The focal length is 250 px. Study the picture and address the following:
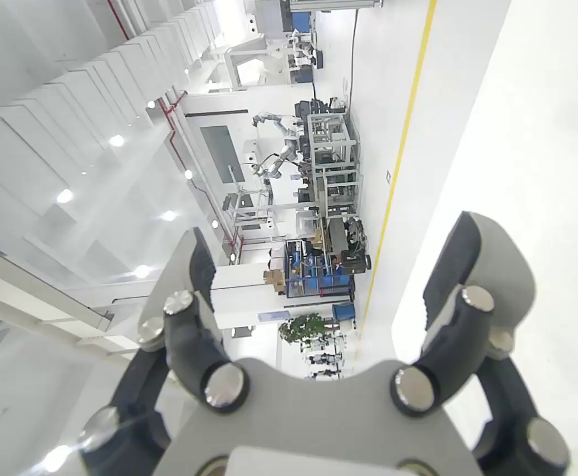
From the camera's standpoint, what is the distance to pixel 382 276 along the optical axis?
3.330 m

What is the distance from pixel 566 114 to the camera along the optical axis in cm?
17.2

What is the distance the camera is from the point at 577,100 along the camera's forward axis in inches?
6.33

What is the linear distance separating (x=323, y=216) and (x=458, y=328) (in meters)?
4.505

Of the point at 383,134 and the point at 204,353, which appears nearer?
the point at 204,353

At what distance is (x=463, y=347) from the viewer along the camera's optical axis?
63 mm

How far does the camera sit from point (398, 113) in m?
2.058

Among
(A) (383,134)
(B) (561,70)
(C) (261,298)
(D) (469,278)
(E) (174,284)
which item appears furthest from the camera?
(C) (261,298)

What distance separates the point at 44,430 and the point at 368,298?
520.4cm

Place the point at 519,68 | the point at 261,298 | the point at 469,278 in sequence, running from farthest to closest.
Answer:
the point at 261,298 → the point at 519,68 → the point at 469,278

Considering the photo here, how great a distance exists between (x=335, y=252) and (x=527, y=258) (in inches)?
161.10

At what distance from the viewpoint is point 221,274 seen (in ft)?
20.105

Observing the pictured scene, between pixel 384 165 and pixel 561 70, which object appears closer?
pixel 561 70

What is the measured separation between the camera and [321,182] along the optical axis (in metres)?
4.241

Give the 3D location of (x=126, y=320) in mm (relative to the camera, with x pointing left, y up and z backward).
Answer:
(3111, -1558, -5589)

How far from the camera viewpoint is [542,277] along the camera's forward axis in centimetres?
22.3

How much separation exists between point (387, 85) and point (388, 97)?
11.5 cm

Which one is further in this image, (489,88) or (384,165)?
(384,165)

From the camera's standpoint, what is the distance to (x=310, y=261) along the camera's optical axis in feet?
16.829

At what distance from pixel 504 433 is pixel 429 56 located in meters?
2.122

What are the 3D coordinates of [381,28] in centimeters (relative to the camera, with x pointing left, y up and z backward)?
(-93.5, 213.4, -218.4)

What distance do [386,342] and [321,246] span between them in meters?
1.935

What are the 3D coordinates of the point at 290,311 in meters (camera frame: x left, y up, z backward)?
(-0.105, -1.548, -5.599)
